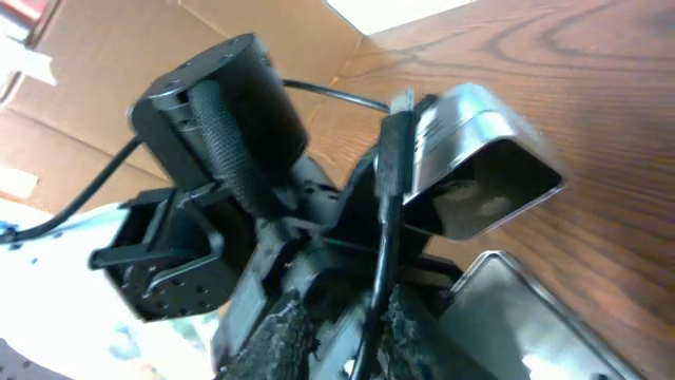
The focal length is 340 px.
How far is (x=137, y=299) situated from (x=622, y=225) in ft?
1.073

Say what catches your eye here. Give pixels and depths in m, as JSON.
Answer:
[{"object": "thin black charger", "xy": [381, 263], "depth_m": 0.091}]

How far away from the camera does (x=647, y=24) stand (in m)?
0.310

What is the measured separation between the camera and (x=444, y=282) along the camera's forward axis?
151 mm

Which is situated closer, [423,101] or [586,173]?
[423,101]

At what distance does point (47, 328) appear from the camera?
7.72 inches

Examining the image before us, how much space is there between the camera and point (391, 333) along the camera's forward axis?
0.071 meters

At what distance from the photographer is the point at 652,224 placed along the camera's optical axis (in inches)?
9.32

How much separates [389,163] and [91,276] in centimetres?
17.1

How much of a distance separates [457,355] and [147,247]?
16.6 centimetres

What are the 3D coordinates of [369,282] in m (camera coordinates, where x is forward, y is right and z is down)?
(0.109, 0.011, 0.030)

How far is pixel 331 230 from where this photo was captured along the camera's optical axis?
0.123m

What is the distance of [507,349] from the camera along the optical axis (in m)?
0.085

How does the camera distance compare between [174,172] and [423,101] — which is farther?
[174,172]

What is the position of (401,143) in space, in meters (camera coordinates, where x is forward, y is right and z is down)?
(0.092, 0.018, -0.012)

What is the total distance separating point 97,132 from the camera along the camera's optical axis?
0.794 metres

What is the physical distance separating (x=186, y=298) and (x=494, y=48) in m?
0.488
